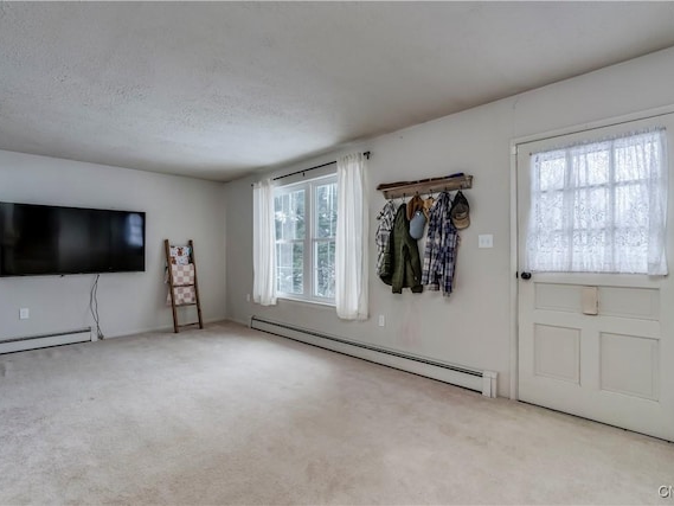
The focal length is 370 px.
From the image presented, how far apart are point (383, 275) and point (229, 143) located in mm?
2188

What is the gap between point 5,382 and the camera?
10.4 ft

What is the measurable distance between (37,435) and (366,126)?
341 centimetres

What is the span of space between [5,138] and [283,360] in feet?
12.1

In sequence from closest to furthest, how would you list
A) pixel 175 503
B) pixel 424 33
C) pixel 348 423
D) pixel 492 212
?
pixel 175 503, pixel 424 33, pixel 348 423, pixel 492 212

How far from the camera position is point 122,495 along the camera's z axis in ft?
5.55

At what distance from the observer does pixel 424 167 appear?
11.3 feet

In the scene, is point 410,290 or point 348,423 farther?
point 410,290

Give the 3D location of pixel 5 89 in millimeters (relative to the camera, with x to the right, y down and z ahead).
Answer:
(-2407, -1186, 2585)

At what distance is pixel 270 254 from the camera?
16.6ft

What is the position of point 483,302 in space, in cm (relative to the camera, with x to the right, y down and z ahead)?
(120, 41, 303)

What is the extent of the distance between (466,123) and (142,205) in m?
4.42

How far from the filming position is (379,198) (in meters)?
3.80

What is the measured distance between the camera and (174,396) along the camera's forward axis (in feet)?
9.43

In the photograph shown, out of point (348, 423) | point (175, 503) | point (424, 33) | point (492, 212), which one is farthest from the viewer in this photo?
point (492, 212)

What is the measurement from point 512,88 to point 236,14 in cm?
201

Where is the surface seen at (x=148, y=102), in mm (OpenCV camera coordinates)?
(-1498, -1195, 2865)

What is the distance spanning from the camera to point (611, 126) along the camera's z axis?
2.43m

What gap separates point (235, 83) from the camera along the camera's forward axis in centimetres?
257

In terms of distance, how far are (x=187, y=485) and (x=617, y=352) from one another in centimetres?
267

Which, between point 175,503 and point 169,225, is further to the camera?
point 169,225

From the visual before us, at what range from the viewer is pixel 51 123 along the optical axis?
3.29 meters

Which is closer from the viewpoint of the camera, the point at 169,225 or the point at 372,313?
the point at 372,313
